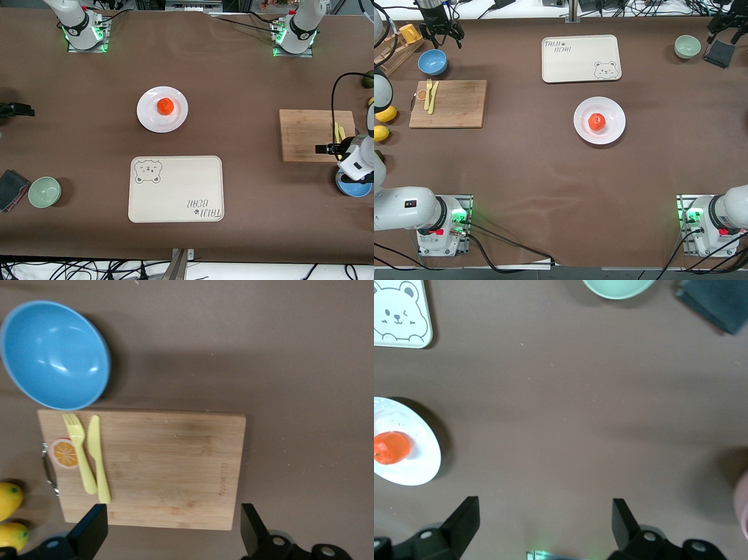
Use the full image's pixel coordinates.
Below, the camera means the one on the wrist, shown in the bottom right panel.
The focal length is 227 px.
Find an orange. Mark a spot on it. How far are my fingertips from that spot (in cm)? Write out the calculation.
Where the fingertips would meet: pixel (547, 503), depth ≈ 16.4 cm
Orange: pixel (391, 447), depth ≈ 47.9 cm
Ahead = object depth − fingertip depth = 47.9 − 16.4 = 31.5 cm
Right of the fingertips ≈ -35.4 cm
Down from the fingertips ≈ -0.2 cm
Distance = √(ahead² + right² + down²) = √(31.5² + (-35.4)² + (-0.2)²) = 47.4 cm
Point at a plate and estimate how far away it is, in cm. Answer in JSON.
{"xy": [418, 464], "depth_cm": 54.2}
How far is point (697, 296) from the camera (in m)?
0.328
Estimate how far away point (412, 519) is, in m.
0.649
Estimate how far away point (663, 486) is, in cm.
49.1
